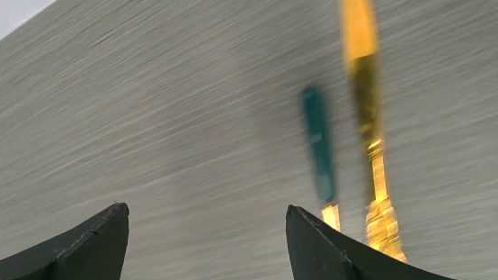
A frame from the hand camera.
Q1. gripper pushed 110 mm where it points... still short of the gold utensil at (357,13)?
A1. yes

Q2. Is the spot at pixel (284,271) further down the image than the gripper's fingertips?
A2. yes

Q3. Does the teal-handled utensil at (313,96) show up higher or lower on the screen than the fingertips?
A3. higher

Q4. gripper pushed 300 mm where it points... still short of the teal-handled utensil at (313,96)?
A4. no

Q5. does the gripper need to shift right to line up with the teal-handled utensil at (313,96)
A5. yes

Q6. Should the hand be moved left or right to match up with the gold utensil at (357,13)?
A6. right

